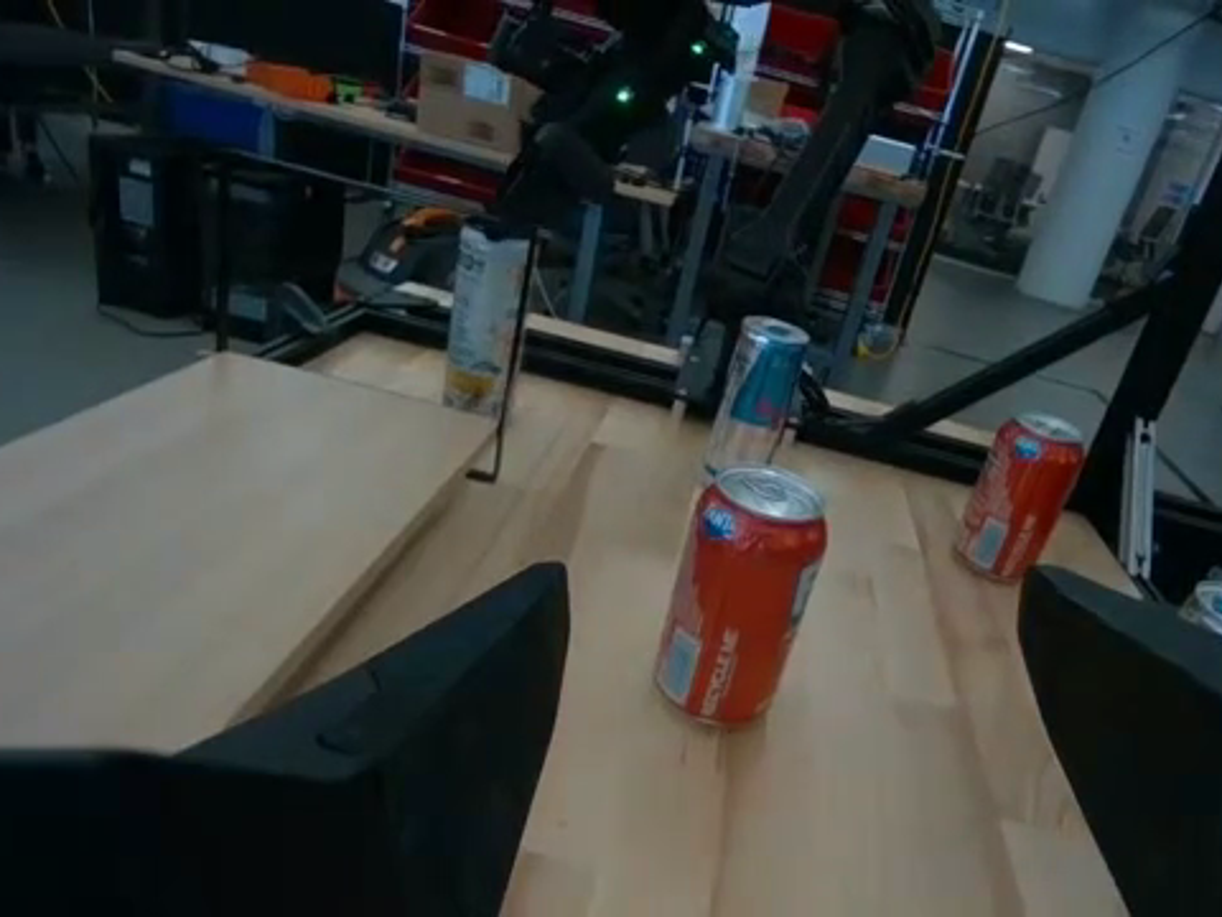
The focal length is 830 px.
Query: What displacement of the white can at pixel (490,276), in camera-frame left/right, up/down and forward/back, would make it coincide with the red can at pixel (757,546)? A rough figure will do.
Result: 181 millimeters right, 168 millimeters down, 208 millimeters back
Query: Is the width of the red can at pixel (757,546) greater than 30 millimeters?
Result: yes
